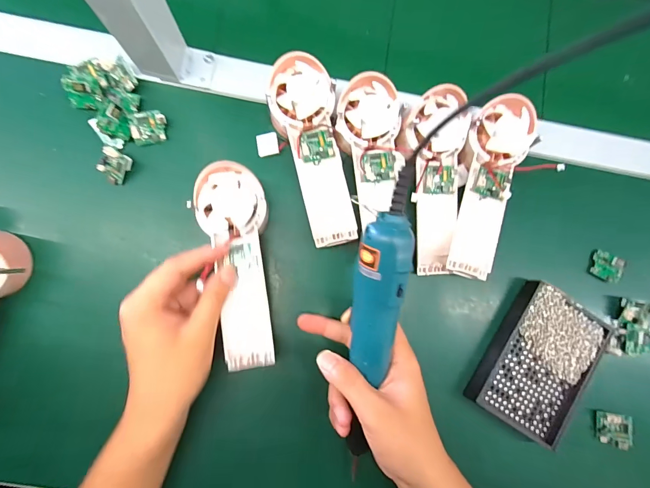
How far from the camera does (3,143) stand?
1.931ft

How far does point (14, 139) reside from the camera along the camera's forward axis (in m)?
0.594

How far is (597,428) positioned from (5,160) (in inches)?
37.41

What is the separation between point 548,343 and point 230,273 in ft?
1.036

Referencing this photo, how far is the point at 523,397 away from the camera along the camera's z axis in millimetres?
338

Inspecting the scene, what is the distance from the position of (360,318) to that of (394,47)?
0.624m

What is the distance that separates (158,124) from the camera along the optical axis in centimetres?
34.2

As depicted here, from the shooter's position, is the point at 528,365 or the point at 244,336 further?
the point at 528,365

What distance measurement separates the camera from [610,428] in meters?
0.344

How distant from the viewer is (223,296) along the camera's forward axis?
29.3 cm

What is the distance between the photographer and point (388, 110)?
0.323 metres

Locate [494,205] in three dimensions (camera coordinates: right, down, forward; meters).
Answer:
(0.167, -0.038, 0.337)

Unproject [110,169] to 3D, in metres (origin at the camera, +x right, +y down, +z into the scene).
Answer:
(-0.211, -0.073, 0.336)

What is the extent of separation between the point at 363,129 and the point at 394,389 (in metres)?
0.230

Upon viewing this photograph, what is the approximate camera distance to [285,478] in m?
0.323

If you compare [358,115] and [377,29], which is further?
[377,29]

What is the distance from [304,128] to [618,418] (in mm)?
421

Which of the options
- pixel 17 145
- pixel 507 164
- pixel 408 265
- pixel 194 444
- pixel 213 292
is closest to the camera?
pixel 408 265

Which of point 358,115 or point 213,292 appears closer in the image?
point 213,292

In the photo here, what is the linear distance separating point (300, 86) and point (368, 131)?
7.6cm

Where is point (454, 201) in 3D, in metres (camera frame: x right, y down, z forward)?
(0.130, -0.043, 0.343)

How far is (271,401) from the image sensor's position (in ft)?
1.130

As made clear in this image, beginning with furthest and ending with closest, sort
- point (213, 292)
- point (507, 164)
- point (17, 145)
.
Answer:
point (17, 145), point (507, 164), point (213, 292)
